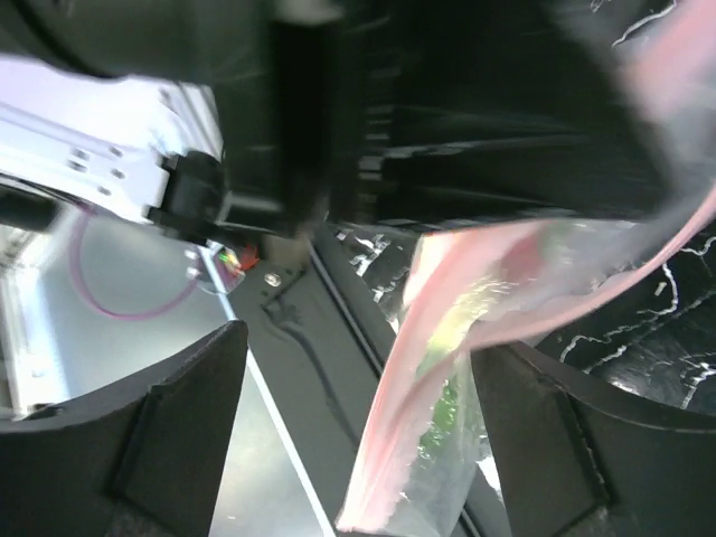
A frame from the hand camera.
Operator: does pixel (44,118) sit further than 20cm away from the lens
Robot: Yep.
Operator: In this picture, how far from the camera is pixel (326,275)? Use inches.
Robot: 18.8in.
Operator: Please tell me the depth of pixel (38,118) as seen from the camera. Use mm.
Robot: 329mm.
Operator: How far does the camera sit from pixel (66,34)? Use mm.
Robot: 75mm.
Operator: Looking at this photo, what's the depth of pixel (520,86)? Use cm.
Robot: 8.6cm.
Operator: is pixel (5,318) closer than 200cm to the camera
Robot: Yep.
